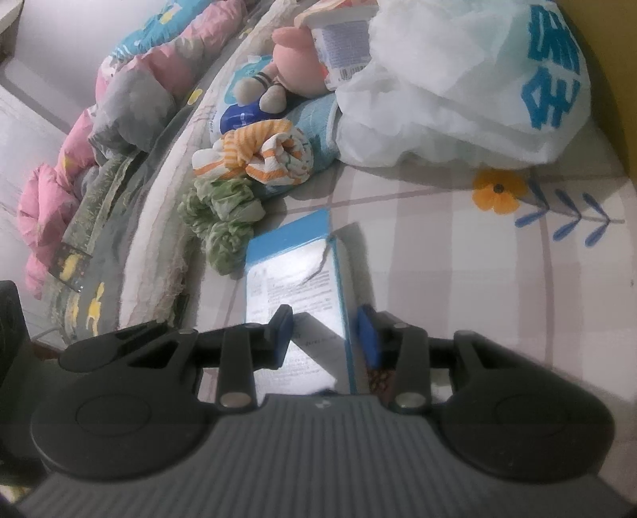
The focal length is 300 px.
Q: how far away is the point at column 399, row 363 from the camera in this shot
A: I'd estimate 72 millimetres.
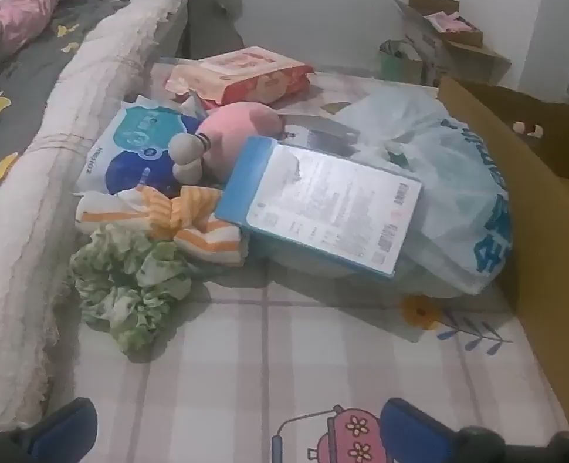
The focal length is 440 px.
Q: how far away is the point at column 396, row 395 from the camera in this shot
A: I'd estimate 263 millimetres.
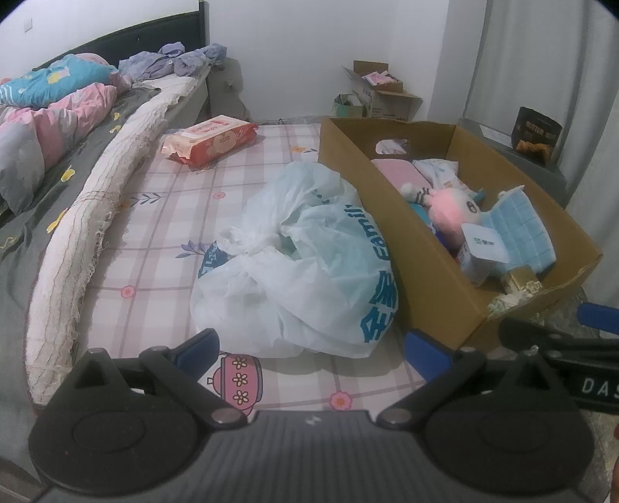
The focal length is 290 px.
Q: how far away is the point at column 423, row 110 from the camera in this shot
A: I'd estimate 1497 millimetres.
